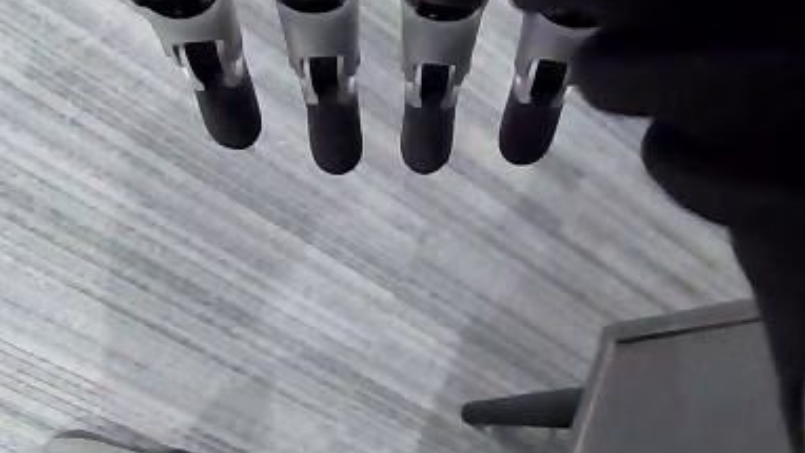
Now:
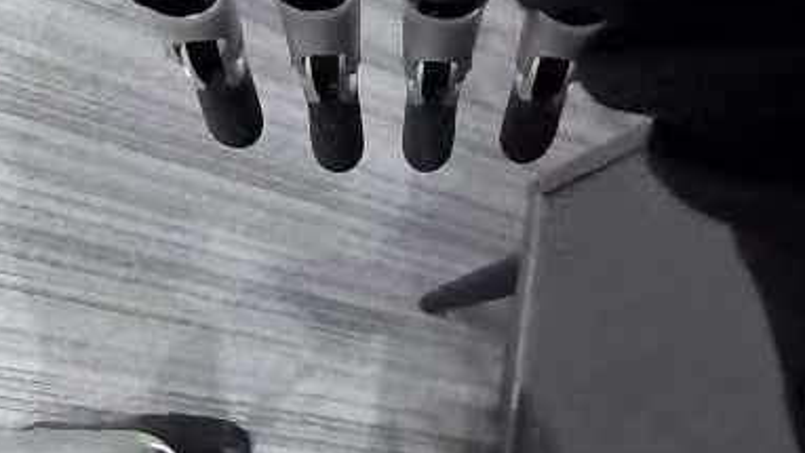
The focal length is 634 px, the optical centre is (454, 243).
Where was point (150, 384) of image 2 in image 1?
[192, 421]
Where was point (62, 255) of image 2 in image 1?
[151, 281]
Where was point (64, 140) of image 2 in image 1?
[186, 176]
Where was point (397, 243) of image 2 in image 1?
[453, 346]
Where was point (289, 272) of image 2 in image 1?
[345, 347]
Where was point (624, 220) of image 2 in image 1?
[701, 384]
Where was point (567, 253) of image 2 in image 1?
[632, 401]
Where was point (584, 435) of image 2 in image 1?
out of view
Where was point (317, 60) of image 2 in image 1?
on the gripper
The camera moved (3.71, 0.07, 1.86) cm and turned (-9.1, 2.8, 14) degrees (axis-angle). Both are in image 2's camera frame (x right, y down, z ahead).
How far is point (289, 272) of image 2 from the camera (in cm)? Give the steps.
In image 1: (345, 347)
Lens distortion: small
Without the rotation = (345, 347) rotated by (9.1, -2.8, -14) degrees = (331, 274)
Parallax in x = 331 - 289 = 42 px
Pixels from centre = 331 - 454 = -123 px
Depth = (focal length * move right - pixels from centre * move ahead) / parallax = (634 * 3.71 - (-123) * 1.86) / 42 = (2352.14 - (-228.78)) / 42 = 2580.92 / 42 = 61.5 cm
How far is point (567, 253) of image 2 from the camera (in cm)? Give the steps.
In image 1: (632, 401)
Lens distortion: small
Without the rotation = (632, 401) rotated by (9.1, -2.8, -14) degrees = (616, 255)
Parallax in x = 616 - 567 = 49 px
Pixels from centre = 616 - 454 = 162 px
Depth = (focal length * move right - pixels from centre * move ahead) / parallax = (634 * 3.71 - 162 * 1.86) / 49 = (2352.14 - 301.32) / 49 = 2050.82 / 49 = 41.9 cm
